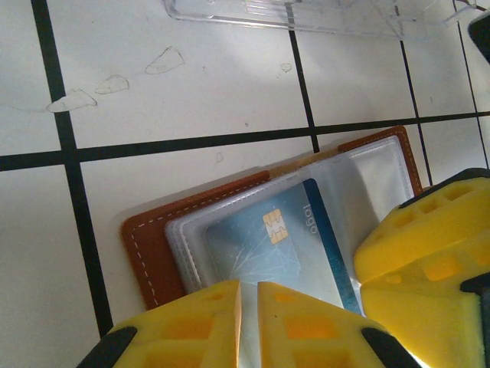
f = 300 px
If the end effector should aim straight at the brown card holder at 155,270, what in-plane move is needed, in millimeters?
Left by 29 mm, up by 7 mm.

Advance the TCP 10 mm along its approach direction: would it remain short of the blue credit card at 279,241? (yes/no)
Yes.

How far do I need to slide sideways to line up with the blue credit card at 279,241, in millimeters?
Right by 12 mm.

